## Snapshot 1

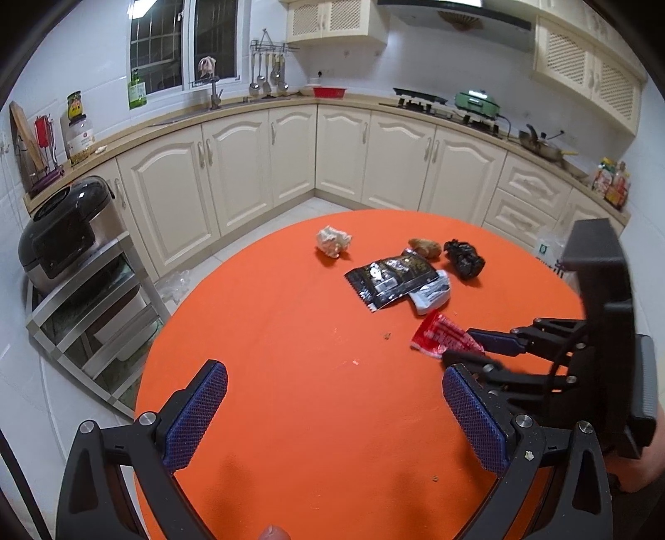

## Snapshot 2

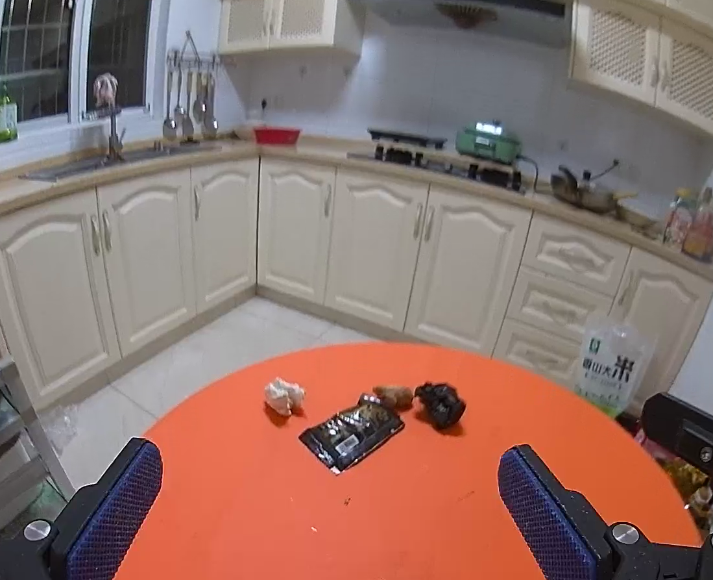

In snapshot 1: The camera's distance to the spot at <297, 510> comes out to 5.8 inches.
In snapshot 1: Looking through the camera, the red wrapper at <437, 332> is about 10.1 inches away.
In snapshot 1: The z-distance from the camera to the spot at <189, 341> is 10.0 inches.
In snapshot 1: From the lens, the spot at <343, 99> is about 56.2 inches away.
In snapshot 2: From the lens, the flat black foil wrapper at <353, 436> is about 14.6 inches away.
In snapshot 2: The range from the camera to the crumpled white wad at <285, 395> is 15.3 inches.
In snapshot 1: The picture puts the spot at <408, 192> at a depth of 60.3 inches.
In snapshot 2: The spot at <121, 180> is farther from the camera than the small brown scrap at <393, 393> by 34.3 inches.
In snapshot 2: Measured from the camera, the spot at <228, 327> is 76.1 inches away.
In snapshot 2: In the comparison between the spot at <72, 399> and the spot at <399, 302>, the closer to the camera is the spot at <72, 399>.
